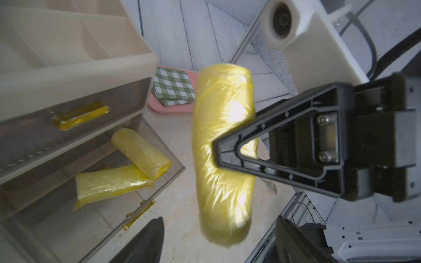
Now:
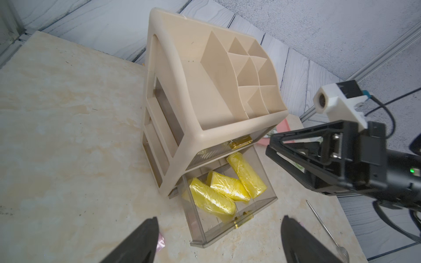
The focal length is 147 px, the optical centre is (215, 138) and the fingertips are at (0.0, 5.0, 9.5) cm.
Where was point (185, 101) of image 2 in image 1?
out of view
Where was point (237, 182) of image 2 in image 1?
[129, 168]
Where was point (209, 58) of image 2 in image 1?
out of view
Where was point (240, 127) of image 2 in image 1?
[29, 83]
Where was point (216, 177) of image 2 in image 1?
[85, 181]
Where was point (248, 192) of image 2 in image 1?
[147, 174]
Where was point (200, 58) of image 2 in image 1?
out of view
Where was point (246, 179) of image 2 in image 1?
[139, 159]
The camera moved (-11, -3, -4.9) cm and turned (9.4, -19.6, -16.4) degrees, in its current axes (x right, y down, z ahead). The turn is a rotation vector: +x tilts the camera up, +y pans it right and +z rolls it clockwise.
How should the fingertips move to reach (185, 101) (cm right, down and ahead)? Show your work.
Same point in image 1: out of view, so can't triangulate
Depth ≈ 15.8 cm
Right of the camera ≈ -3.2 cm
Down from the camera ≈ -3.8 cm
From the fingertips = (right, down, depth) - fingertips = (-3.2, -3.8, 15.8) - (0.0, 5.0, 9.5) = (-3.2, -8.8, 6.3) cm
Would the fingertips close on that exact spot? no
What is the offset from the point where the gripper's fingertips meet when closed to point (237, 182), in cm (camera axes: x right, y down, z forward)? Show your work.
Same point in image 1: (129, 168)
Lens distortion: small
Corrected for the turn = (129, 168) rotated by (-9.4, 19.6, 16.4) degrees = (178, 172)
Disparity in x = 178 - 237 = -59 px
Pixels from centre = 178 - 215 = -37 px
Depth = (focal length · move right - pixels from centre · move ahead) / disparity = (147 · (-11) - (-37) · (-4.9)) / (-59) = (-1617 - 181.3) / (-59) = -1798.3 / (-59) = 30.5 cm
Right of the camera ≈ 4.6 cm
Down from the camera ≈ 8.3 cm
From the fingertips = (right, down, depth) - fingertips = (4.6, 8.3, 30.5) - (0.0, 5.0, 9.5) = (4.6, 3.3, 21.0) cm
Would the fingertips close on that exact spot? no
